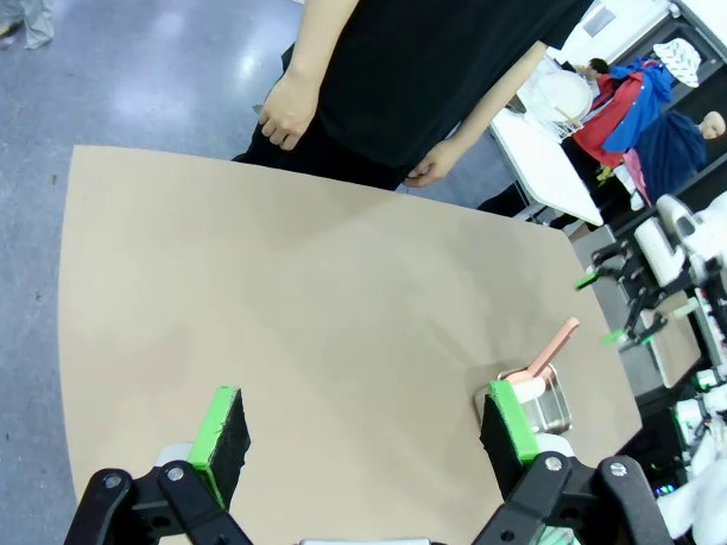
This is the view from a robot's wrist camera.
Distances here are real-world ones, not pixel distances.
How long would a straight line from pixel (88, 368) to pixel (403, 517) be? Reply in plain English.
Looks like 37.2 cm.
How long would a straight line from pixel (482, 468) to pixel (228, 271) be? Reply in plain English.
Looks like 42.9 cm.
How long would a straight line from pixel (241, 82) to pixel (481, 505) be? Reply in plain English.
Looks like 204.9 cm.
Could you estimate how much farther pixel (241, 82) is from the camera than pixel (481, 505)? Reply in plain English.
Approximately 142.6 cm.
Of pixel (88, 368) and pixel (482, 468), which sits deeper in the scene? Reply in plain English.
Pixel (482, 468), by depth.
How far is pixel (392, 492) from where the picture was taken? Reply in plain English.
Roughly 45.2 cm from the viewpoint.
How much distance separates the camera from pixel (228, 271)? Reply in plain English.
Depth: 47.2 cm.
